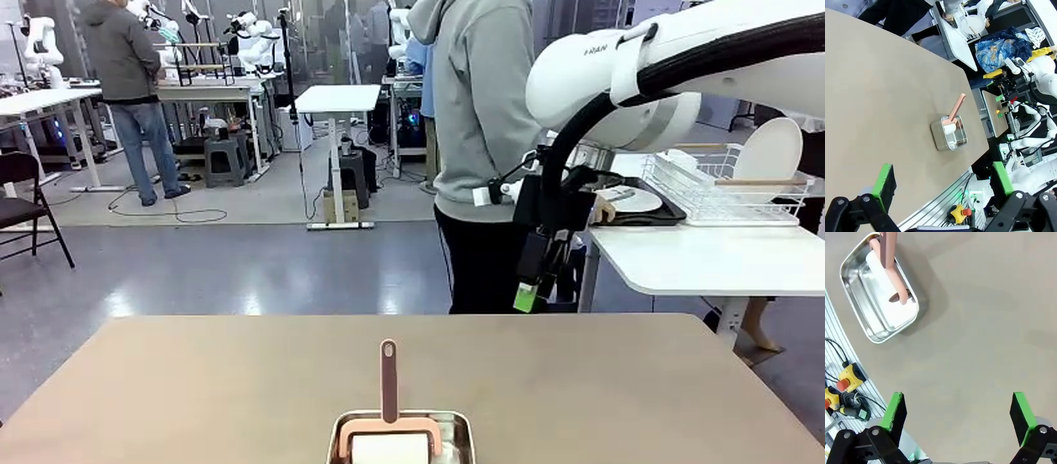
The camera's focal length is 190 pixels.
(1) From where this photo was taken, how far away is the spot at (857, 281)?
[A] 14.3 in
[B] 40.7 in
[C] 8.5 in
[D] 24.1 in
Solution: [A] 14.3 in
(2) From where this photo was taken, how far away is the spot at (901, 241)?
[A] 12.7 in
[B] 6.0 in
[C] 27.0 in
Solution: [A] 12.7 in
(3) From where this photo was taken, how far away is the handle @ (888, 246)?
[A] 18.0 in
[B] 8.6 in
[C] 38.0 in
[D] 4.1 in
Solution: [B] 8.6 in
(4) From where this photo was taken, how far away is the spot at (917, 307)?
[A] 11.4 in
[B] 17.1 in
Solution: [A] 11.4 in
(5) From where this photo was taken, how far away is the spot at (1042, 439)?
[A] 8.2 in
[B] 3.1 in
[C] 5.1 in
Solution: [B] 3.1 in
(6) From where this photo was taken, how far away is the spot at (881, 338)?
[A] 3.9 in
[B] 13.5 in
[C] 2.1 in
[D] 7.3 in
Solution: [B] 13.5 in
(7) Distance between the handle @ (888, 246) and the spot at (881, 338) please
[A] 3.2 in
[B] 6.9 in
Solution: [B] 6.9 in
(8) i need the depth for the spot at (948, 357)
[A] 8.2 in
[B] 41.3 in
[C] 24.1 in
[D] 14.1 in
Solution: [D] 14.1 in
